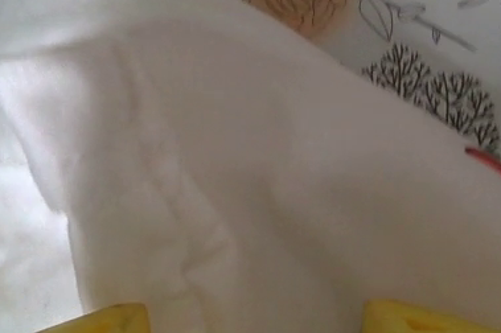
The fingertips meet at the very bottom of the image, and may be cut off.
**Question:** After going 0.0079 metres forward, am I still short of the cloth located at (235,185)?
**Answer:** yes

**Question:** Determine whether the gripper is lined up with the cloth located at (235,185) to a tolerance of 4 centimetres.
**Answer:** yes

